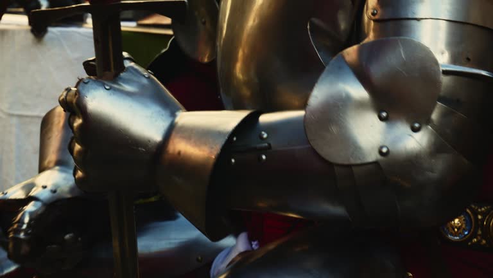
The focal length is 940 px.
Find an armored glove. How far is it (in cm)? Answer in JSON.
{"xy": [118, 129], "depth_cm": 98.3}
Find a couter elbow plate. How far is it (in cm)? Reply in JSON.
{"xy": [373, 101], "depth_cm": 89.7}
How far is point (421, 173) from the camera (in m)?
0.88
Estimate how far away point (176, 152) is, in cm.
96.5
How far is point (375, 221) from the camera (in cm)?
90.7
